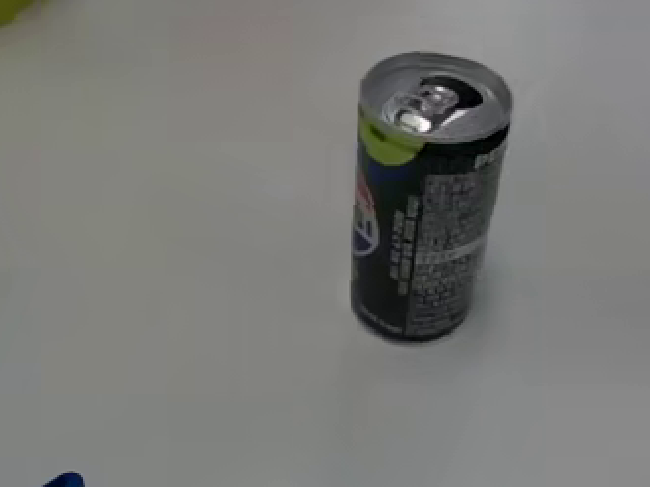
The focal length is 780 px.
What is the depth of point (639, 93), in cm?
46.5
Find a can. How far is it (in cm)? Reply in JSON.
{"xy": [428, 164], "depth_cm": 25.1}
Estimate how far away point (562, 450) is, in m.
0.286
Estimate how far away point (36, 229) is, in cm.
34.6
